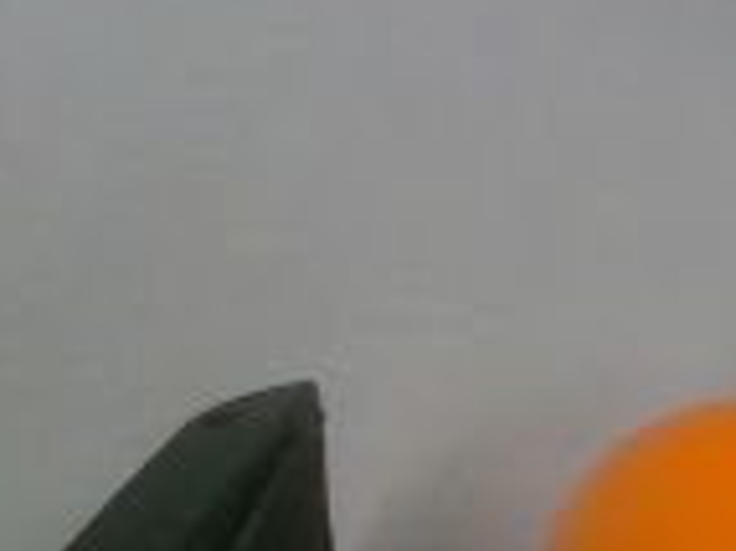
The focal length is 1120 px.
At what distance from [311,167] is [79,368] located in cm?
4.2

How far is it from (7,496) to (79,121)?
0.06 meters

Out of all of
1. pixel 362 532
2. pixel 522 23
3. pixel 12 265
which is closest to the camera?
pixel 362 532

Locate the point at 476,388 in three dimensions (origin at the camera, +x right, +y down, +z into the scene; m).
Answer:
(0.013, 0.014, 0.137)

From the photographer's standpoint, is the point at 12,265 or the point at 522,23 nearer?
the point at 12,265

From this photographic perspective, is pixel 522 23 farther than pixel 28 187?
Yes

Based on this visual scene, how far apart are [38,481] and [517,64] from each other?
9.3 centimetres

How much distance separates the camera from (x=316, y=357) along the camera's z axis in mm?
140

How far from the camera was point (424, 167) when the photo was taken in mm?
160

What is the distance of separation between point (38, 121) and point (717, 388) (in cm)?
9.8

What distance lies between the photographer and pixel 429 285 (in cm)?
14.7

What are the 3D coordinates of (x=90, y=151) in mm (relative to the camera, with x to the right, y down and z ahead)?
(-36, -16, 161)

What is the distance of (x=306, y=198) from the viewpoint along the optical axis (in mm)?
156

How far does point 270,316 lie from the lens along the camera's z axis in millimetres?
143

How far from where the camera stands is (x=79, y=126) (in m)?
0.16

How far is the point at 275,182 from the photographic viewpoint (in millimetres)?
158

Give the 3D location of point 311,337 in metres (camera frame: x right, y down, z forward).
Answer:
(-0.006, 0.008, 0.142)

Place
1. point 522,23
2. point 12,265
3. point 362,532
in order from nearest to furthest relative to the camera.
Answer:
point 362,532 → point 12,265 → point 522,23

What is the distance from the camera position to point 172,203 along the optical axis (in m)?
0.15

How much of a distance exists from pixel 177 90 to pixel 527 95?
1.98 inches

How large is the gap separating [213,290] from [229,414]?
5.4 centimetres

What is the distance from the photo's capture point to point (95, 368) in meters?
0.14
